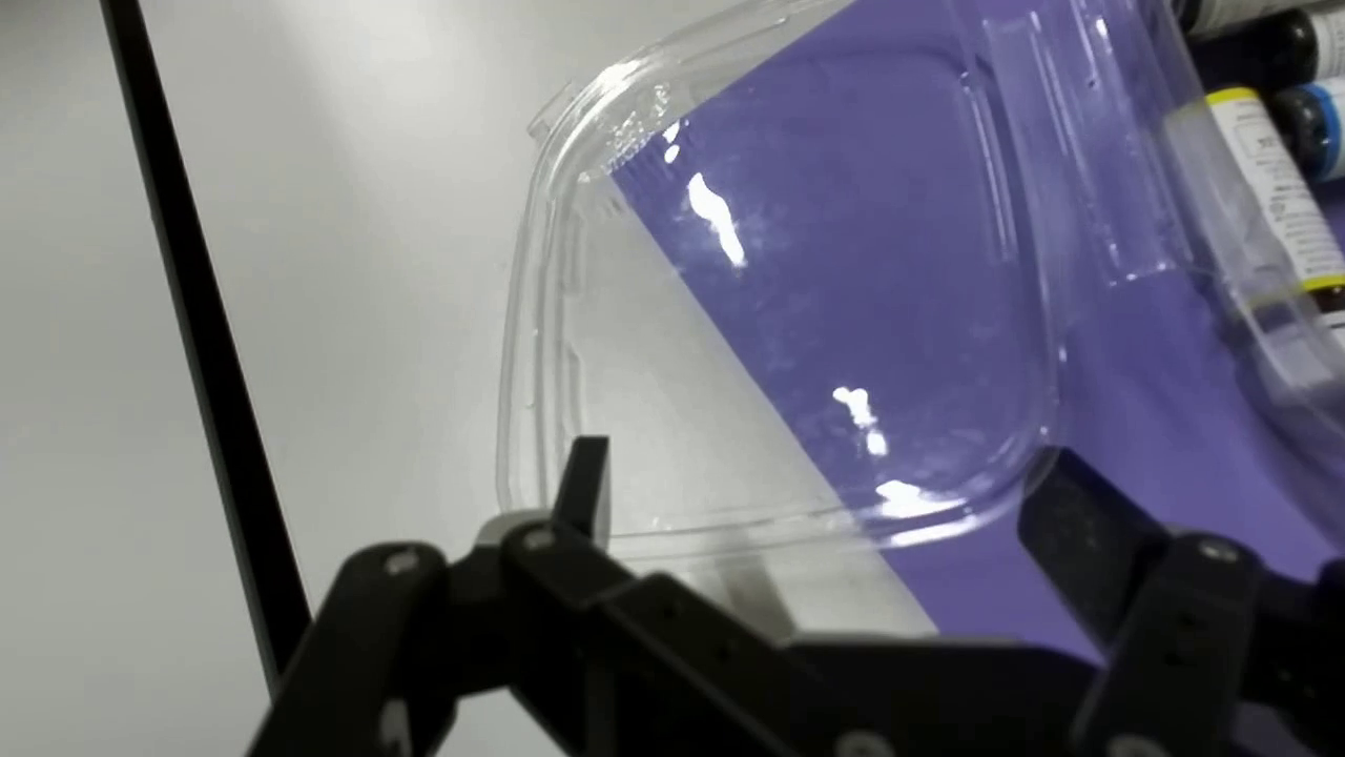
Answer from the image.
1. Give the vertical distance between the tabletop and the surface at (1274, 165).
approximately 19 millimetres
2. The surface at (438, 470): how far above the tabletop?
approximately 0 millimetres
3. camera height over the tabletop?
approximately 203 millimetres
